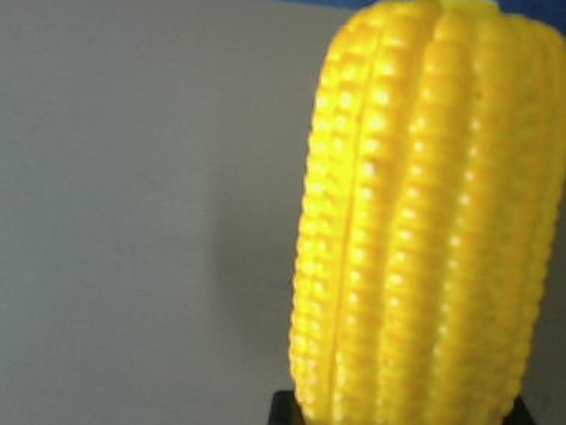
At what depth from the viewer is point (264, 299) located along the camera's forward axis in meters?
0.17

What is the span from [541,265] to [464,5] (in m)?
0.05

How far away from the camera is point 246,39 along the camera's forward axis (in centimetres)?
16.3

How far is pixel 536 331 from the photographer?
0.561 feet

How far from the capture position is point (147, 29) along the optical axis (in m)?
0.16

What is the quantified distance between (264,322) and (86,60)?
0.08 metres

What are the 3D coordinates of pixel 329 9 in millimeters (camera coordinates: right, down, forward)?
(11, -47, 160)

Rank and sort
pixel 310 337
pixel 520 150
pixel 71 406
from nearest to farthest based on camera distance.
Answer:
pixel 520 150, pixel 310 337, pixel 71 406

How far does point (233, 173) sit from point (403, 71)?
0.06m

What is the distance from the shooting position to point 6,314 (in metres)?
0.18

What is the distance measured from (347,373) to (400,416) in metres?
0.01

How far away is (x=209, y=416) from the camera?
183 mm

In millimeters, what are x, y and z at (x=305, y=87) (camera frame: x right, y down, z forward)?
(5, -30, 164)

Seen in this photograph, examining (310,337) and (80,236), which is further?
(80,236)

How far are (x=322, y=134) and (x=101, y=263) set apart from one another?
0.07 meters

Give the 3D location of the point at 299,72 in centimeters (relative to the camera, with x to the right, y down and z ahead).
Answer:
(0.4, -3.3, 16.3)

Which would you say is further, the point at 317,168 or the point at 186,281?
the point at 186,281

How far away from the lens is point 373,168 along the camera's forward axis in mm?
122

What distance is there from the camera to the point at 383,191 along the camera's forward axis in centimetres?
12.2

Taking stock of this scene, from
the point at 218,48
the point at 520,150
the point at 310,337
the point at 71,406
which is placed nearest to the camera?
the point at 520,150

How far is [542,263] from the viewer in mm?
127

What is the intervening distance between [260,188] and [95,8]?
0.06 meters

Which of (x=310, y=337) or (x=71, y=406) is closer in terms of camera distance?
(x=310, y=337)
